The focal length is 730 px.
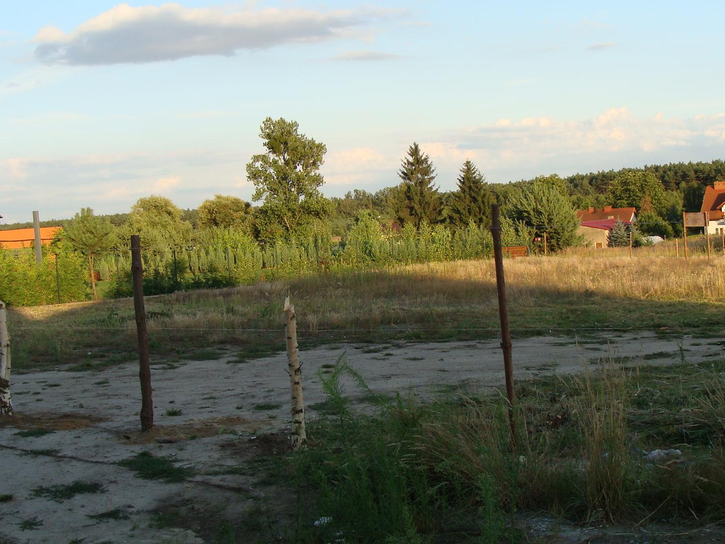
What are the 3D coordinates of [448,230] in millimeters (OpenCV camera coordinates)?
(4255, -2032, 36097)

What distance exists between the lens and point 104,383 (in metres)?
11.0

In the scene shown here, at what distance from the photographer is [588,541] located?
13.7ft

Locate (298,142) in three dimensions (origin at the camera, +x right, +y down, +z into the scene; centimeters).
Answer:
(-415, -838, 4736)

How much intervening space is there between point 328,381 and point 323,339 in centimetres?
952

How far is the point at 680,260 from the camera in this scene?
26.9 meters

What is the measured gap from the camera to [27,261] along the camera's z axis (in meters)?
27.4

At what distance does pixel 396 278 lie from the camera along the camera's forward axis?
81.7 ft

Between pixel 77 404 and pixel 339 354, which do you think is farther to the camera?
pixel 339 354

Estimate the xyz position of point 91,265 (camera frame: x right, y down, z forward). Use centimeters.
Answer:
(-1065, -27, 2904)

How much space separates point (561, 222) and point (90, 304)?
2912 centimetres

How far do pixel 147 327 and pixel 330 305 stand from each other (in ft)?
16.3

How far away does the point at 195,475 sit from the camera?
600cm

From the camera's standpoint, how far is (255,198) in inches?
1892

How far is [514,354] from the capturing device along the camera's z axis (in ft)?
39.3

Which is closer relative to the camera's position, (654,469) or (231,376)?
(654,469)

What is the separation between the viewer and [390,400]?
611cm

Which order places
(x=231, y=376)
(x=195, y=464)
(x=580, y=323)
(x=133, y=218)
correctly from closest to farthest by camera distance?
(x=195, y=464) < (x=231, y=376) < (x=580, y=323) < (x=133, y=218)

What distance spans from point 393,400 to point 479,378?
3.55m

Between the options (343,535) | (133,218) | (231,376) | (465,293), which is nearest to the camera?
(343,535)

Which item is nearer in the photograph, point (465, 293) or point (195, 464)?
point (195, 464)

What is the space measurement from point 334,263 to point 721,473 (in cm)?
2711

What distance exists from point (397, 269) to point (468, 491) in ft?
75.2
